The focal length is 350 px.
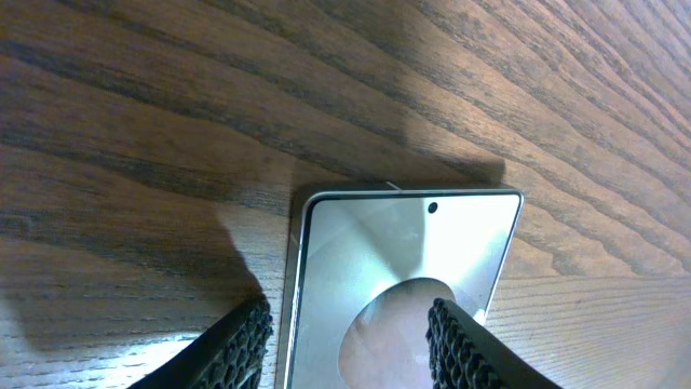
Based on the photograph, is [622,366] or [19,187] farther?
[622,366]

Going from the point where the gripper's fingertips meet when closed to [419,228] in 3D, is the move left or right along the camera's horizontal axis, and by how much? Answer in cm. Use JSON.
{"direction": "right", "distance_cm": 2.2}

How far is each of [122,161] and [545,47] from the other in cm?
12.6

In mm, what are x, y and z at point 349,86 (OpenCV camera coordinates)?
(0, -27, 87)

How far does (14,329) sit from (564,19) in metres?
0.17

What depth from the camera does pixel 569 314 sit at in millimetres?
196

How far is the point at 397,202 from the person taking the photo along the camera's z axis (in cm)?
9.5

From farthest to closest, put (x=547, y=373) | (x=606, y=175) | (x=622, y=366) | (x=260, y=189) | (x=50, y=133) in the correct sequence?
(x=622, y=366), (x=547, y=373), (x=606, y=175), (x=260, y=189), (x=50, y=133)

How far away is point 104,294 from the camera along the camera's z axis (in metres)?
0.08

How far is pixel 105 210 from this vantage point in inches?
2.83

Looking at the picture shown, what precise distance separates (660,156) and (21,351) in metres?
0.26

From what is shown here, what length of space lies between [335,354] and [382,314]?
0.062 ft

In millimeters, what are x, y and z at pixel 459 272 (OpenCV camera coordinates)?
(37, 26, 117)

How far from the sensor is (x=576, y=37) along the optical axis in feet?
0.39

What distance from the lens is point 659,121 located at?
167 mm

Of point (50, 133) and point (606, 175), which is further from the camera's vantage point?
point (606, 175)

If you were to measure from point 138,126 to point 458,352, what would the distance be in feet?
0.26

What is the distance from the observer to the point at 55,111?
0.06 m

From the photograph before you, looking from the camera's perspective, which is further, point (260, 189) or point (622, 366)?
point (622, 366)

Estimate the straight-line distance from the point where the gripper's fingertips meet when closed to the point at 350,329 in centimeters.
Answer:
1.3

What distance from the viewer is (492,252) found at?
120 millimetres

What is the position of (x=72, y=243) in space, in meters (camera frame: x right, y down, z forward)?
(-0.057, 0.010, 0.071)

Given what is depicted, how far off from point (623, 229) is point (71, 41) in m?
0.24

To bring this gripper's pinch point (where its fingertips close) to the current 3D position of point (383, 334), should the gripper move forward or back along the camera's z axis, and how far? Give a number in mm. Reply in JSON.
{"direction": "forward", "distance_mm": 18}

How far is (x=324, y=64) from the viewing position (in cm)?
8.3

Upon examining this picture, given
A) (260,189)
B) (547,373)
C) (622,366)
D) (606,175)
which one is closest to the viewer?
(260,189)

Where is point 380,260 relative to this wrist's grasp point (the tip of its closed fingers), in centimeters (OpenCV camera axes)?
(1.0, -1.5, 0.5)
